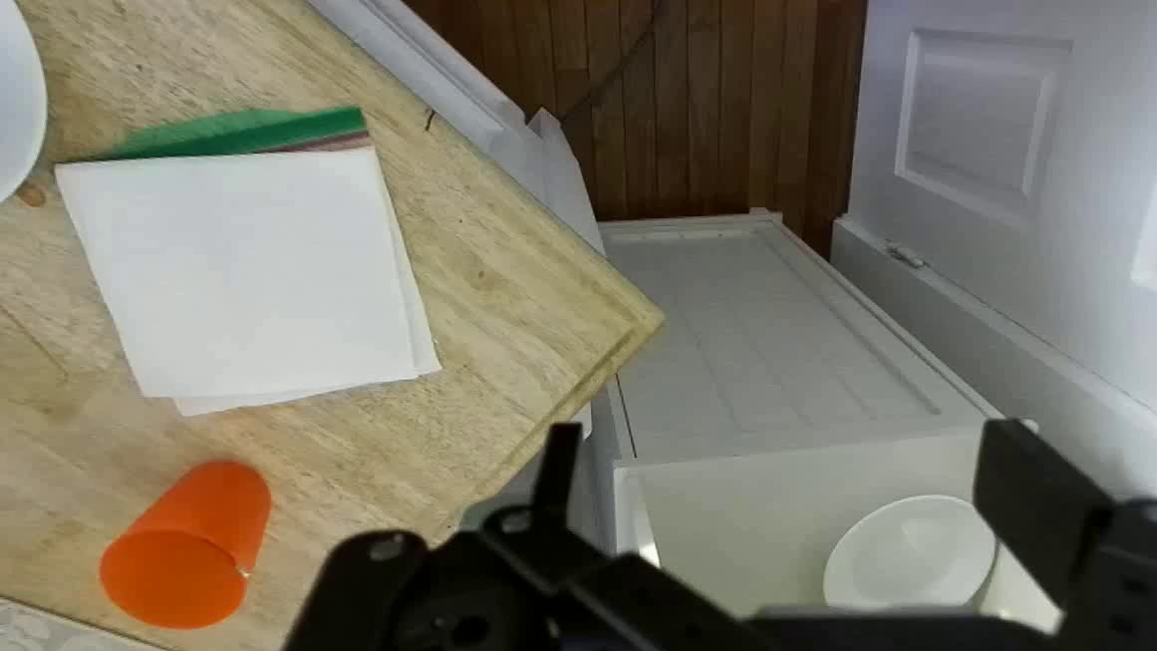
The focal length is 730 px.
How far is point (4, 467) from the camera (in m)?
0.466
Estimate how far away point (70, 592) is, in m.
0.515
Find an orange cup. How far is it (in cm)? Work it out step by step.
Location: (174, 569)
Opposite edges: (153, 504), (243, 597)
Apparent span = √((243 − 153)² + (597 − 504)²) = 129 px
True span ≈ 7.4 cm
Distance from the camera = focal length × true span ÷ apparent span = 730 × 7.4 ÷ 129 = 41.9 cm
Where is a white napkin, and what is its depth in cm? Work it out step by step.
Location: (250, 262)
Opposite edges: (102, 295), (402, 243)
Apparent span = √((402 − 102)² + (295 − 243)²) = 304 px
True span ≈ 17.3 cm
Distance from the camera = focal length × true span ÷ apparent span = 730 × 17.3 ÷ 304 = 41.5 cm
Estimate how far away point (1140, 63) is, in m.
0.741
